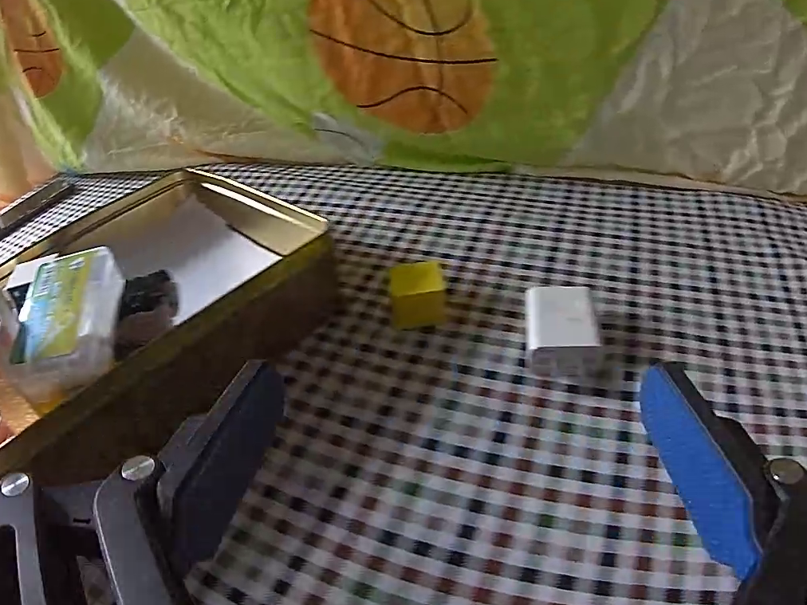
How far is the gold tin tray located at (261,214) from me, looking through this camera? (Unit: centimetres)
31.7 centimetres
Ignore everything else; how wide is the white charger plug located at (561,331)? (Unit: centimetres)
3.6 centimetres
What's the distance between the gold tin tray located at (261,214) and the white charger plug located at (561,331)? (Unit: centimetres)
21.2 centimetres
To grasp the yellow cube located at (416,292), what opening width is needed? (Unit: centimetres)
3.1 centimetres
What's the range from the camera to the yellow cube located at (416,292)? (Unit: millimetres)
258 millimetres
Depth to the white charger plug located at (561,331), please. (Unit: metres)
0.232 metres
